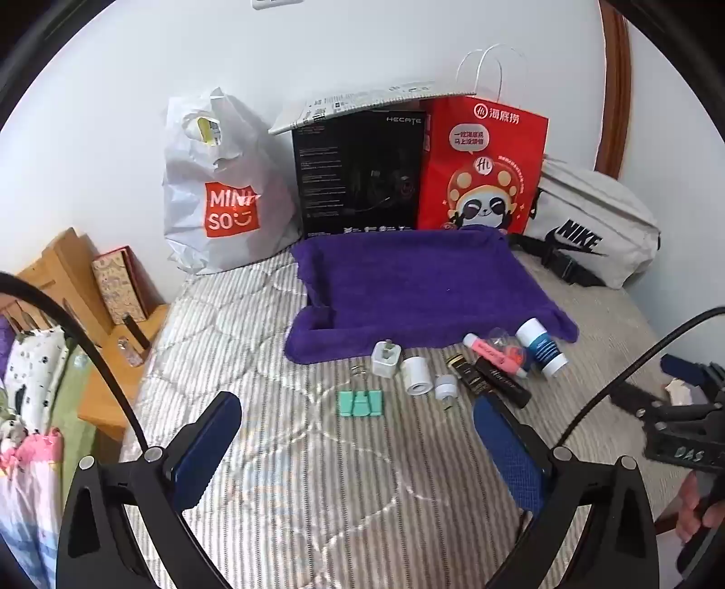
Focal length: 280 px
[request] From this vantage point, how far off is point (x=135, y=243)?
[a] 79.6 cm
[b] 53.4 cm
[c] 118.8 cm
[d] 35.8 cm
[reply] b
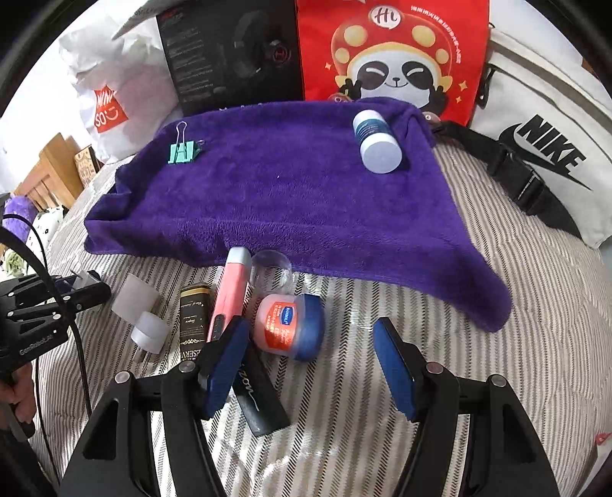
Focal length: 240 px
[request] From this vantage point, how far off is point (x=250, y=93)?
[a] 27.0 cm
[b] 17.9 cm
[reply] a
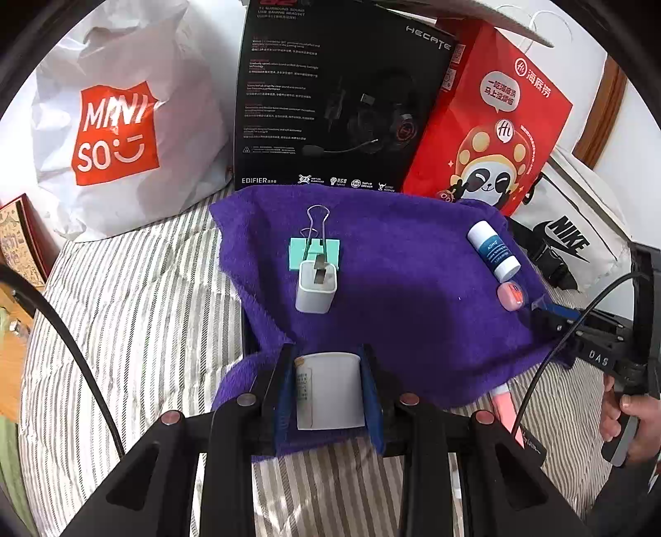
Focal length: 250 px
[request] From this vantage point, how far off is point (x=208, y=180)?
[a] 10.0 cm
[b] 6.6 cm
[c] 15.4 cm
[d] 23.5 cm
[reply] d
